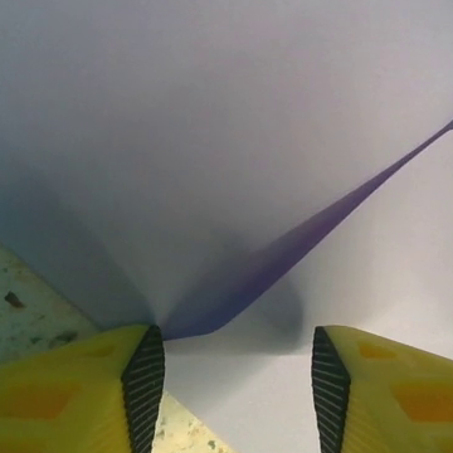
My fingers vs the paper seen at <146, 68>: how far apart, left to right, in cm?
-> Left by 1.5 centimetres.
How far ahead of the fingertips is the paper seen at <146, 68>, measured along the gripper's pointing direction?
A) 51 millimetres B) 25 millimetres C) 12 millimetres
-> C) 12 millimetres
